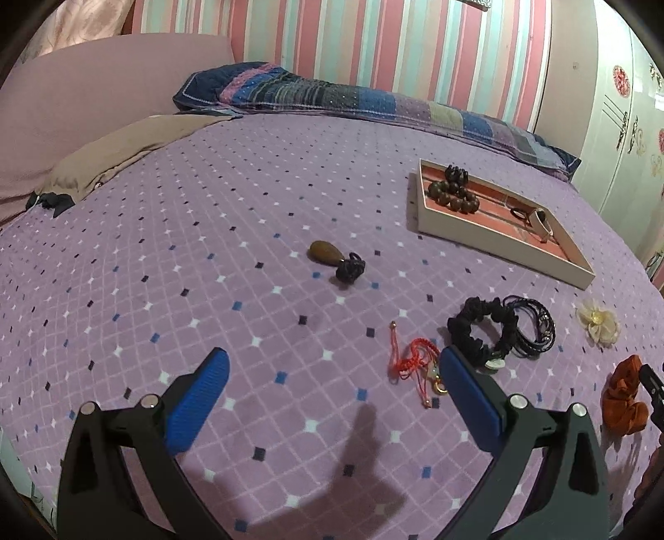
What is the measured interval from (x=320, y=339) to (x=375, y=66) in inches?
71.03

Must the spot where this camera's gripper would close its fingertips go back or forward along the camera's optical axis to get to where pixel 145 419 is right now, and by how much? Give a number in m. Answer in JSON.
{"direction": "back", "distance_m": 0.079}

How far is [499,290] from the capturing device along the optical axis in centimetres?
24.2

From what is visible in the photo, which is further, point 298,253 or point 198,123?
point 198,123

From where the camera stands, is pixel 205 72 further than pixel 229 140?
Yes

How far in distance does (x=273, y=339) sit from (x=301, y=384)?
0.041 m

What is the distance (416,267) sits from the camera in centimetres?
25.9

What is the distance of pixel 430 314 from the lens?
0.697ft

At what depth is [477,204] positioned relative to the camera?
0.376 meters

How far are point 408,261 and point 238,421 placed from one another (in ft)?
0.720

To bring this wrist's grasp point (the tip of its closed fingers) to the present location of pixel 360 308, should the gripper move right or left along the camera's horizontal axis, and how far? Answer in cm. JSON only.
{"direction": "right", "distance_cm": 2.3}

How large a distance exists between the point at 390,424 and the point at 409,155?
0.614m

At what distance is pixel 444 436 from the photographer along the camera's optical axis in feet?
0.442

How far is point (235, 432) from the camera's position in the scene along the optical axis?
4.97 inches

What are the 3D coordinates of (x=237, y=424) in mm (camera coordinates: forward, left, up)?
(130, 59, -93)

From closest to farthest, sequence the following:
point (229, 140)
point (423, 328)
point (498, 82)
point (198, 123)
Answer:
point (423, 328), point (229, 140), point (198, 123), point (498, 82)

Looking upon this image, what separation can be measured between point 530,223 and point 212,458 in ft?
1.848

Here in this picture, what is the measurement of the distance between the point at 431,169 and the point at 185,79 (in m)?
1.366

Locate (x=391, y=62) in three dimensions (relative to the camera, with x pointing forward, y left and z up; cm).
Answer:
(123.1, -38.5, 138.0)

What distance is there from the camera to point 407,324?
0.201 meters

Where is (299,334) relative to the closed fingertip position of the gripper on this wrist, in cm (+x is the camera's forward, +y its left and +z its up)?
(5.3, 2.4, -1.0)

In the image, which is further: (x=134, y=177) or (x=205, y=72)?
(x=205, y=72)

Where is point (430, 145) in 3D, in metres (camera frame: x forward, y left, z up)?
(0.742, -0.330, 0.430)

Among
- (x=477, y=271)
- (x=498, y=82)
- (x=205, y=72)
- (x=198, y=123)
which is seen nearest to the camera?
(x=477, y=271)

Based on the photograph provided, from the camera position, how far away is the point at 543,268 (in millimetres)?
278

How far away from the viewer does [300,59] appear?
1.287m

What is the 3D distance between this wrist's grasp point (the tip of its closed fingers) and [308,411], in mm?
55
